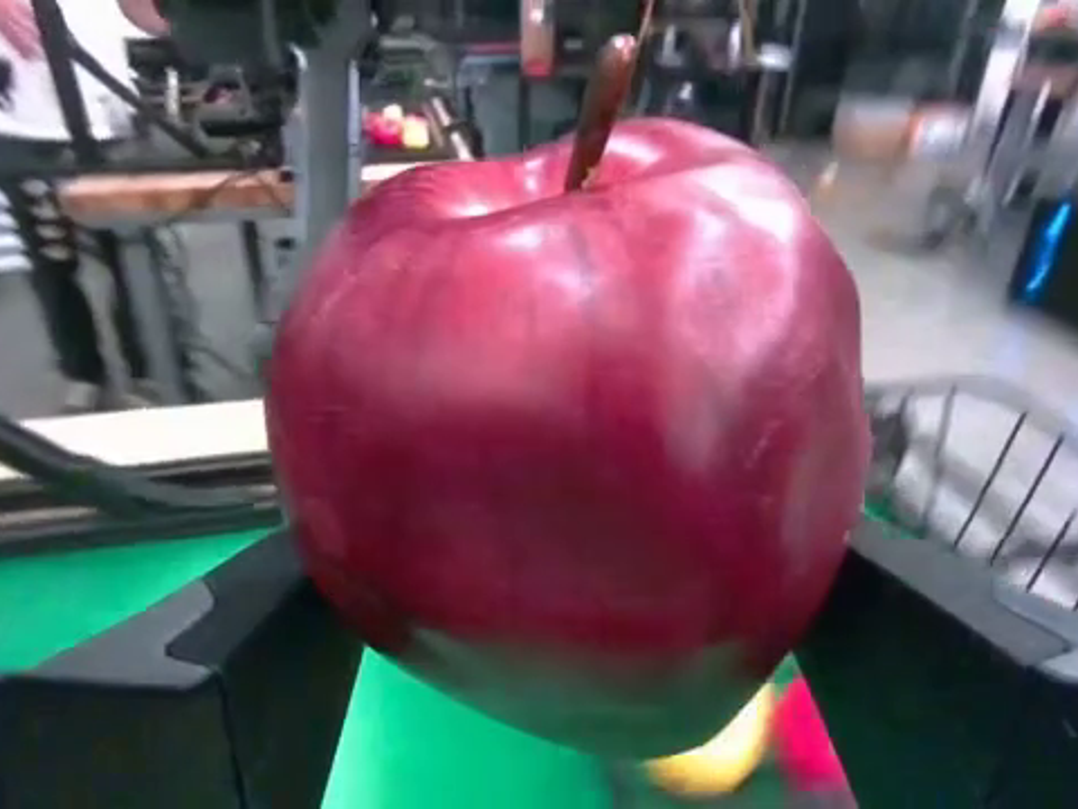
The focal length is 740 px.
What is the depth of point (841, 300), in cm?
7.5
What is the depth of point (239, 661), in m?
0.06
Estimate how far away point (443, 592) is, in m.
0.07
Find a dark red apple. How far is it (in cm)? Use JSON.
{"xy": [569, 428], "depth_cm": 6.3}
